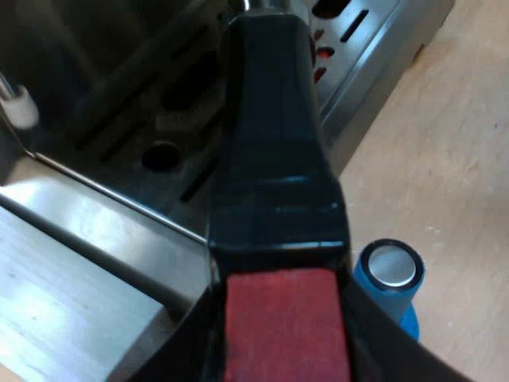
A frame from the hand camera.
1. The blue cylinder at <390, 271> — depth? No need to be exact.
about 18 cm
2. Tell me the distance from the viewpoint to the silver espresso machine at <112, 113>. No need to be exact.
about 25 cm
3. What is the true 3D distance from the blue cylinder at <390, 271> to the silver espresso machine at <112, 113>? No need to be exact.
about 16 cm
